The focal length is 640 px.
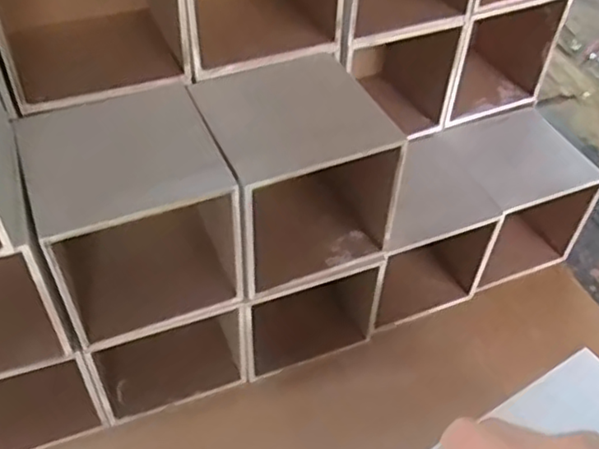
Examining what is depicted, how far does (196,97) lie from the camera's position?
42.3cm

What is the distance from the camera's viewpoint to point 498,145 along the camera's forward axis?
0.573m

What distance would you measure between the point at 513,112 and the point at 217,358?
35.4cm

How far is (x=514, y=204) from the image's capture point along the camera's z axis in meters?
0.527

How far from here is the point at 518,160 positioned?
22.25 inches

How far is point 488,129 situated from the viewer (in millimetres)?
584

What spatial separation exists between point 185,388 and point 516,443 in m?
0.309

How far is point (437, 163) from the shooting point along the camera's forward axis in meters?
0.561

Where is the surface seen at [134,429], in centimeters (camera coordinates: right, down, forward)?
(-12.8, 15.9, 49.3)

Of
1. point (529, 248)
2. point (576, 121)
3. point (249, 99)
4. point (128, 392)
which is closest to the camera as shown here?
point (249, 99)

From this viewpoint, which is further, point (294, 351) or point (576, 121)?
point (576, 121)

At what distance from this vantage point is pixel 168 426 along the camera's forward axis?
497 mm

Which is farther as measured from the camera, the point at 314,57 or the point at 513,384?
the point at 513,384

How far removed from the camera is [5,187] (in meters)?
0.329

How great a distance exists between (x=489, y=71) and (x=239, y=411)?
40.4 cm

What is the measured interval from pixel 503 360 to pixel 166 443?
0.947 feet

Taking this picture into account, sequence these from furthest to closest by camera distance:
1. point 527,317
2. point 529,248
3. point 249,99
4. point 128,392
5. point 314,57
1. point 529,248
2. point 527,317
3. point 128,392
4. point 314,57
5. point 249,99

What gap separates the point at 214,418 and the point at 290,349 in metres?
0.119

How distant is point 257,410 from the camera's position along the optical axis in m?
0.504

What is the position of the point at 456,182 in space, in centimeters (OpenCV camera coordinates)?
(13.5, -3.7, 54.9)

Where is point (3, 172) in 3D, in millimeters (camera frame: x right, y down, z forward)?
(-156, -28, 336)

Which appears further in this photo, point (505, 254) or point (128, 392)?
point (505, 254)

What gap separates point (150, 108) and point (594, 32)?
772 millimetres
